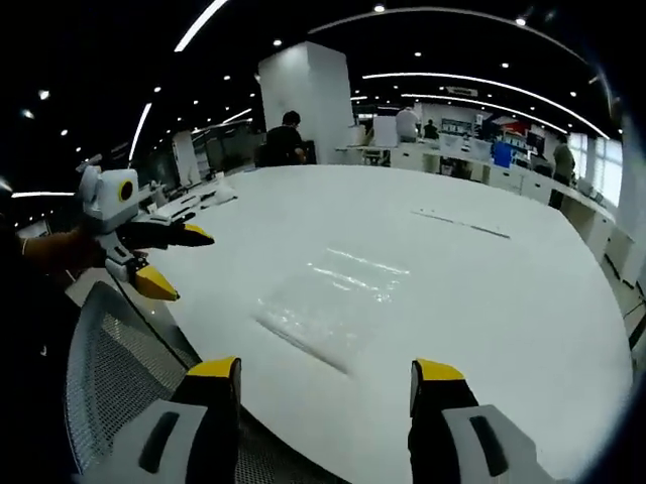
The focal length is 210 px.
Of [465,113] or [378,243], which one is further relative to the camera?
[465,113]

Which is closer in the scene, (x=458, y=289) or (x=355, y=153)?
(x=458, y=289)

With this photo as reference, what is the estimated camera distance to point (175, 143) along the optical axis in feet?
12.235

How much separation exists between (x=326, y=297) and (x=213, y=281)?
9.03 inches

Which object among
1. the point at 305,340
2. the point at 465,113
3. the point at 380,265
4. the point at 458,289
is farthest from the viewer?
the point at 465,113

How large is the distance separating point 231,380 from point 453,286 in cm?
33.3

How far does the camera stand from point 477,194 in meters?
0.683

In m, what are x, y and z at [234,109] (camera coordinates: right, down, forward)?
(-2.270, -3.771, 4.101)

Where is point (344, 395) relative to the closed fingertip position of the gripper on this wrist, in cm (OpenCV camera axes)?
(1.0, 8.9, 6.1)

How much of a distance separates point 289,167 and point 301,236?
110.5cm

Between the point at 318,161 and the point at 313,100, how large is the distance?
82.4 centimetres

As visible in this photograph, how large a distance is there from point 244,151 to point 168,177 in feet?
6.760

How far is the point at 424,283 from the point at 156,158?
227.61 inches

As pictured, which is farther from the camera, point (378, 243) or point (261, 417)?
point (378, 243)

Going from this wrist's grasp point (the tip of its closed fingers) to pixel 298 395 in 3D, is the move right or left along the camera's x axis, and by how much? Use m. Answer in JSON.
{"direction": "left", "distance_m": 0.039}

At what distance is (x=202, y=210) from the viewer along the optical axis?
2.716 feet

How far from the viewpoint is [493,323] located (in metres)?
0.223

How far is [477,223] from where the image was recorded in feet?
1.543

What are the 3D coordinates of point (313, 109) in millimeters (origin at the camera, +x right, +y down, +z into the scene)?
(-130, -1803, 2136)

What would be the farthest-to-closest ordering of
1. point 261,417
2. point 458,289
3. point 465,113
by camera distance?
1. point 465,113
2. point 458,289
3. point 261,417

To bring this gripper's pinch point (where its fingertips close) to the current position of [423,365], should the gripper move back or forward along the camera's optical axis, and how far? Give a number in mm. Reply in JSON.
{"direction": "back", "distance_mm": 37}

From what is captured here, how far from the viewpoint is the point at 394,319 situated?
0.877 feet

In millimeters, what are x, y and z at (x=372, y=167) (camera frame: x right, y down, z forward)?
(280, -515, 1125)

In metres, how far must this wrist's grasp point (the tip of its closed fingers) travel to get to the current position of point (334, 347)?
0.127

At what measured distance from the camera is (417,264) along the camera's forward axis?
357mm

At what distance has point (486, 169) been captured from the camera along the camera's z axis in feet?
5.831

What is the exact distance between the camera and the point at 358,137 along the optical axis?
7.229 feet
